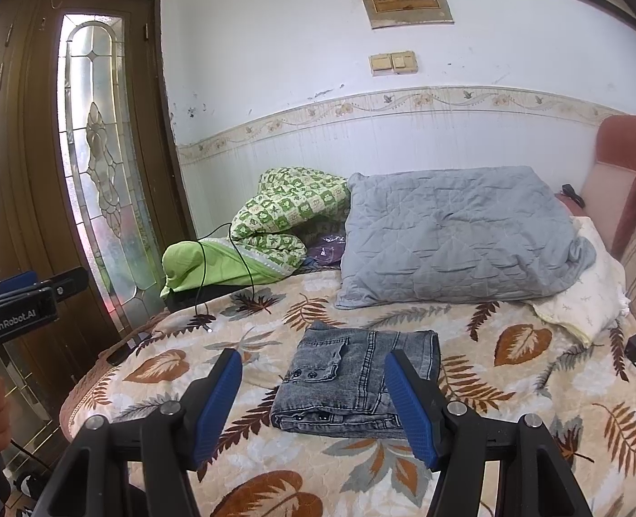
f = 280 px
**Tell me how far into the scene the surface at column 286, row 449 sits, measured from the camera. Tell me briefly.**
The surface at column 286, row 449 appears at a camera distance of 0.308 meters.

**Tell me how far into the scene the green pillow located at column 210, row 263 sits, measured from the camera. Tell me briefly.**
The green pillow located at column 210, row 263 appears at a camera distance of 0.735 meters.

**Tell me how far into the scene the leaf-patterned bedspread located at column 296, row 480 sits, measured from the camera. Tell me briefly.**
The leaf-patterned bedspread located at column 296, row 480 appears at a camera distance of 0.260 meters.

**Tell me how far into the scene the surface at column 455, row 193 sits, measured from the camera. Tell me briefly.**
The surface at column 455, row 193 appears at a camera distance of 0.635 meters.

